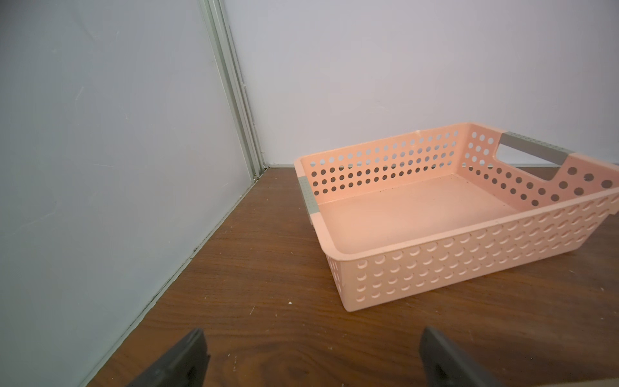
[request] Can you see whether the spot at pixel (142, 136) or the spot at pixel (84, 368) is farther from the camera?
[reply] The spot at pixel (142, 136)
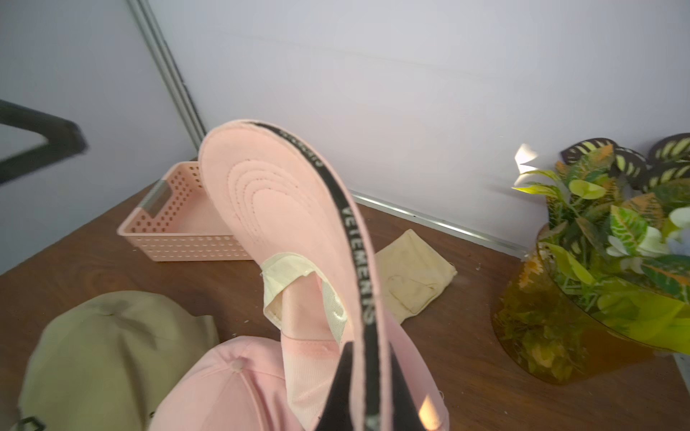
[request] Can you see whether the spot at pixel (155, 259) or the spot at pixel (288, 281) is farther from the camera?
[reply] The spot at pixel (155, 259)
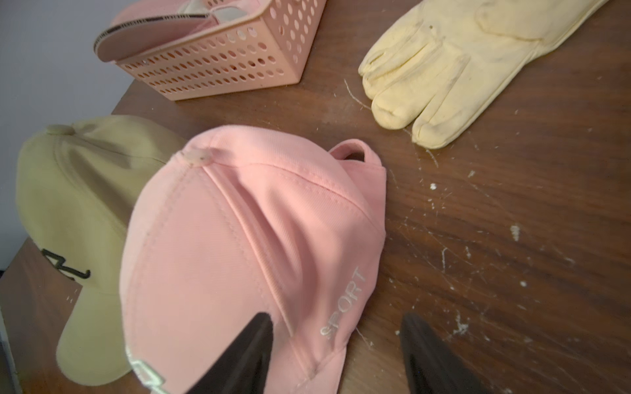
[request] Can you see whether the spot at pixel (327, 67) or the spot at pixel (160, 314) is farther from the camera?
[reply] The spot at pixel (327, 67)
